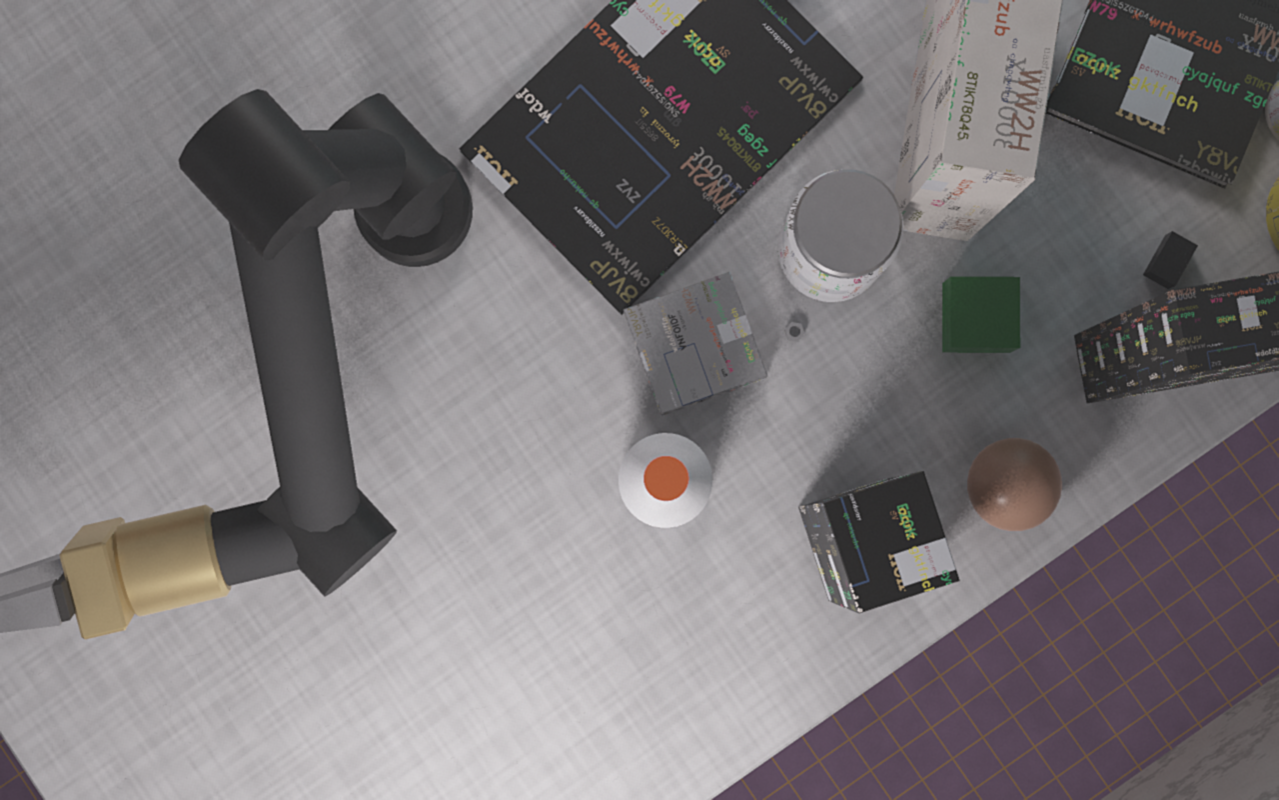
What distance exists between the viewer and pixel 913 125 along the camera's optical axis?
55.08 inches

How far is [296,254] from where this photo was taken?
111.4 cm

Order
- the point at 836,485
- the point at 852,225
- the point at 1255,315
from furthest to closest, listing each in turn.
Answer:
the point at 836,485, the point at 852,225, the point at 1255,315

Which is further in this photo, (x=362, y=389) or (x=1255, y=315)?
(x=362, y=389)

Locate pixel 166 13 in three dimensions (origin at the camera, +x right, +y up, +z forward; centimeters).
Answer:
(-35.2, 28.7, 147.2)

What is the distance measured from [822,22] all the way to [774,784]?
96.7 centimetres

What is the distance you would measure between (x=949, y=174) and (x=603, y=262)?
1.027ft

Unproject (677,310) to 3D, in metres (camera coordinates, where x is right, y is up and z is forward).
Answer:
(0.028, 0.065, 1.428)

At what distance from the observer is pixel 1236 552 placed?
84.77 inches

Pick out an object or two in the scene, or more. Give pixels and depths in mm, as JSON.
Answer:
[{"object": "jar", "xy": [840, 235], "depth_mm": 1328}, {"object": "block", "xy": [980, 314], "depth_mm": 1412}]

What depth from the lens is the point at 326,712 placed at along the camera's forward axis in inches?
56.60

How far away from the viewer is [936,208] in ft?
4.421

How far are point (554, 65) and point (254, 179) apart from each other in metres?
0.434

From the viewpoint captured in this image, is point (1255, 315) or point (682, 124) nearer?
point (1255, 315)

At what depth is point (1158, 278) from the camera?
143.9cm

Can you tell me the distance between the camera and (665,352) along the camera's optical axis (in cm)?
142.6

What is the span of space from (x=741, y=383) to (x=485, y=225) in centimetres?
22.4

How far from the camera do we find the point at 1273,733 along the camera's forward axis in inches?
77.01
